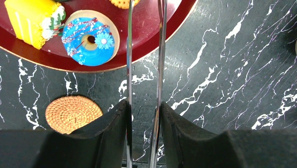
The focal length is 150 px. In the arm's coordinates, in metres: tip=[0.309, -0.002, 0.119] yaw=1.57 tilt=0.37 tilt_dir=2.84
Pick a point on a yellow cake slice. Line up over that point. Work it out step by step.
Yellow cake slice: at (35, 21)
Going straight down, the gripper lands at: (136, 63)
Offset right in the image ~ -0.105 m
Offset up in the image ~ 0.070 m
Image right, in the arm's axes = (cos(yaw), sin(yaw)) = (cos(1.57), sin(1.57)) = (0.001, 1.000)
Image up, in the arm's axes = (-sin(yaw), cos(yaw)) = (-1.000, 0.001)
Move = offset right * image right + offset up * image up = -0.105 * (0.001, 1.000) + 0.070 * (-1.000, 0.001) = (-0.070, -0.105) m
Target = tip + move = (0.309, -0.002) + (-0.070, -0.105) = (0.239, -0.107) m
Length of the move = sqrt((-0.070)**2 + (-0.105)**2) = 0.126 m
Lined up before the move (within 0.02 m)? 0.126 >= 0.02, so no
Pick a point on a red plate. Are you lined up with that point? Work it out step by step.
Red plate: at (175, 14)
Going straight down, the gripper lands at: (136, 63)
Offset right in the image ~ 0.052 m
Offset up in the image ~ 0.072 m
Image right, in the arm's axes = (cos(yaw), sin(yaw)) = (cos(1.57), sin(1.57)) = (0.001, 1.000)
Image up, in the arm's axes = (-sin(yaw), cos(yaw)) = (-1.000, 0.001)
Move = offset right * image right + offset up * image up = 0.052 * (0.001, 1.000) + 0.072 * (-1.000, 0.001) = (-0.072, 0.052) m
Target = tip + move = (0.309, -0.002) + (-0.072, 0.052) = (0.237, 0.050) m
Length of the move = sqrt((-0.072)**2 + 0.052**2) = 0.089 m
Lined up (within 0.02 m)? 0.089 >= 0.02, so no
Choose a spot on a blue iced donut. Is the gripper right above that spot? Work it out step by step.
Blue iced donut: at (90, 41)
Going straight down, the gripper lands at: (136, 63)
Offset right in the image ~ -0.061 m
Offset up in the image ~ 0.039 m
Image right, in the arm's axes = (cos(yaw), sin(yaw)) = (cos(1.57), sin(1.57)) = (0.001, 1.000)
Image up, in the arm's axes = (-sin(yaw), cos(yaw)) = (-1.000, 0.001)
Move = offset right * image right + offset up * image up = -0.061 * (0.001, 1.000) + 0.039 * (-1.000, 0.001) = (-0.039, -0.061) m
Target = tip + move = (0.309, -0.002) + (-0.039, -0.061) = (0.270, -0.063) m
Length of the move = sqrt((-0.039)**2 + (-0.061)**2) = 0.072 m
Lined up (within 0.02 m)? 0.072 >= 0.02, so no
